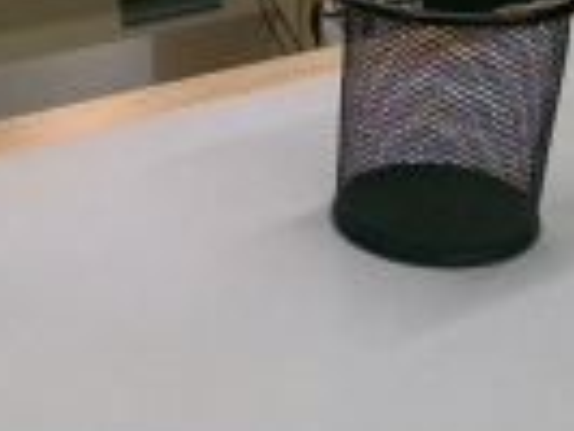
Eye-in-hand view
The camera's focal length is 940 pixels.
In three-dimensional space, how far apart are the spot at x=105, y=377 and the spot at x=476, y=398? Answer in cm.
Answer: Close to 11.6 cm.
Is it the case that the spot at x=222, y=174 is closer to the camera than the spot at x=187, y=420? Yes or no?
Answer: no
depth from camera for the spot at x=105, y=377
Answer in cm.
Answer: Its depth is about 30.2 cm.
Looking at this photo, what's the depth of the spot at x=23, y=131? Answer in cm.
Answer: I'd estimate 54.0 cm.
I want to know how far the spot at x=15, y=299 is from the spot at x=269, y=286. Answer in cm.
Answer: Approximately 9.6 cm.
Camera-to-spot at x=269, y=286 range? Answer in cm.
Answer: The camera is 35.7 cm from the spot at x=269, y=286.
Estimate how far the spot at x=222, y=174 lies from the spot at x=23, y=131 in the physical scene. Answer in cm.
Answer: approx 15.9 cm
